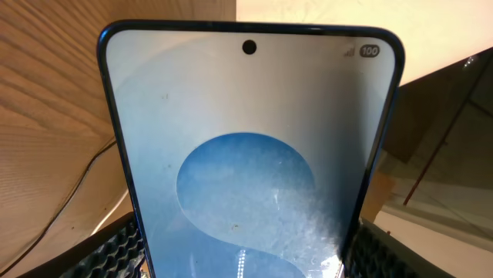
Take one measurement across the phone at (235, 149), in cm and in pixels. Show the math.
True size: about 7.7 cm
Endpoints: (118, 147), (376, 153)
Size in the image = sqrt((376 - 118)^2 + (153 - 147)^2) = 258 px
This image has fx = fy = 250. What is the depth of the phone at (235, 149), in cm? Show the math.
Distance = focal length * true size / size in the image = 250 * 7.7 / 258 = 7.5 cm
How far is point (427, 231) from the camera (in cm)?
205.9
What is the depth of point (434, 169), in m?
2.85
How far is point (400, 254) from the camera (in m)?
0.07
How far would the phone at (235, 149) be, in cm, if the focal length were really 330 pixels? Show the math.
Distance = focal length * true size / size in the image = 330 * 7.7 / 258 = 9.8 cm
